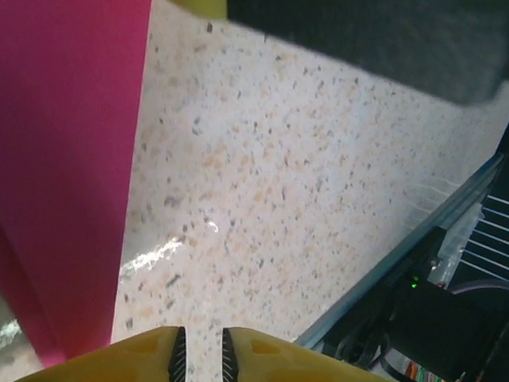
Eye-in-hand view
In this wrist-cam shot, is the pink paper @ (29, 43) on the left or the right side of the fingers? Left
